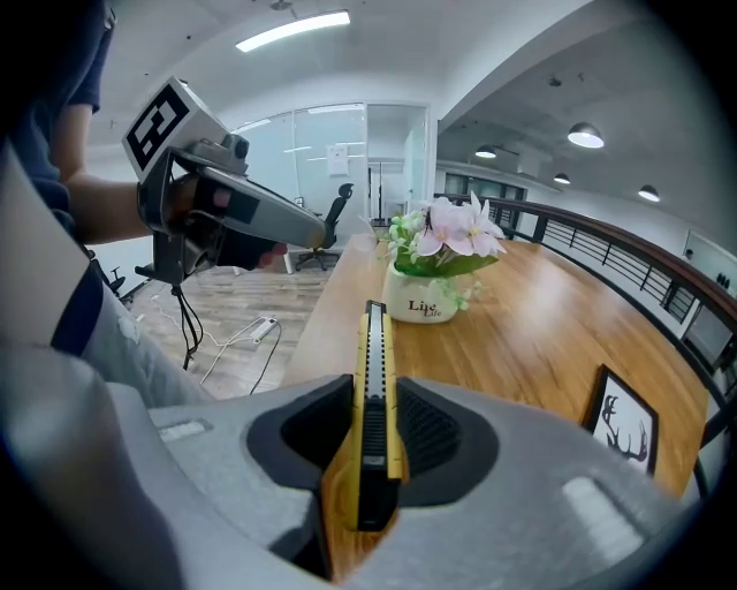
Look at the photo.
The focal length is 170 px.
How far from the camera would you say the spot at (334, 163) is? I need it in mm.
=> About 2368 mm.
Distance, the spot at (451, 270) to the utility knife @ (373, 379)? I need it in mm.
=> Straight line: 156 mm.
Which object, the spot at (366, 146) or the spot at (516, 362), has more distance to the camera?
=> The spot at (366, 146).
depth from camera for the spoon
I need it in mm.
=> I can't spot any spoon.
